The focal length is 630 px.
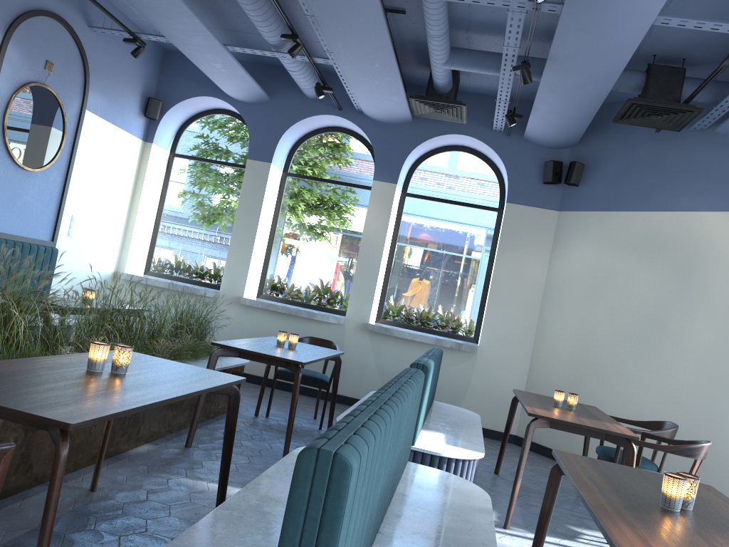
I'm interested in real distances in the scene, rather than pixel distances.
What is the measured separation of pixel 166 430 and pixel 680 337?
4.55 m

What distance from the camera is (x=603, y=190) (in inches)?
267

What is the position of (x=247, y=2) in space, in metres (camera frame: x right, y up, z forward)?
(-1.00, 2.31, 5.38)

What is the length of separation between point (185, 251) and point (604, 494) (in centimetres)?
706

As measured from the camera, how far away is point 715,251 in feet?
18.7

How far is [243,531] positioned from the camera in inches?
80.9

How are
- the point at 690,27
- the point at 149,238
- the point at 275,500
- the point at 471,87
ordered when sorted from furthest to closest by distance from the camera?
the point at 149,238 > the point at 471,87 > the point at 690,27 > the point at 275,500

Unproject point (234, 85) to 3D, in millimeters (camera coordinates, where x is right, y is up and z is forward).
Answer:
(-1497, 2170, 7275)

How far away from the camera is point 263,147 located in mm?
7824

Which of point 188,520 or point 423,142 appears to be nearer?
point 188,520

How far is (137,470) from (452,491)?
1932mm

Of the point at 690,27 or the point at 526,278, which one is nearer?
the point at 690,27

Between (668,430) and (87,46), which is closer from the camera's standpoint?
(668,430)

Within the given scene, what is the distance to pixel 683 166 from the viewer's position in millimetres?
6099

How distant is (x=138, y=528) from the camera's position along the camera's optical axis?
117 inches

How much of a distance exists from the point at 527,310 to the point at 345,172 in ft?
9.48

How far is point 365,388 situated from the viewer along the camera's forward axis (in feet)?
24.3

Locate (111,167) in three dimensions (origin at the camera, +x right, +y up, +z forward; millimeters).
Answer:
(-3005, 1255, 7495)

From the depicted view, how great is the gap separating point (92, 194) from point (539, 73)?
502 cm

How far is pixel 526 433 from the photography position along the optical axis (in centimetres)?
410

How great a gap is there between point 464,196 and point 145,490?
5479 millimetres

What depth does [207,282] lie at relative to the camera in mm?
8347

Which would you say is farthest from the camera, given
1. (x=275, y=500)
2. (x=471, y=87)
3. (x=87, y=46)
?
(x=471, y=87)
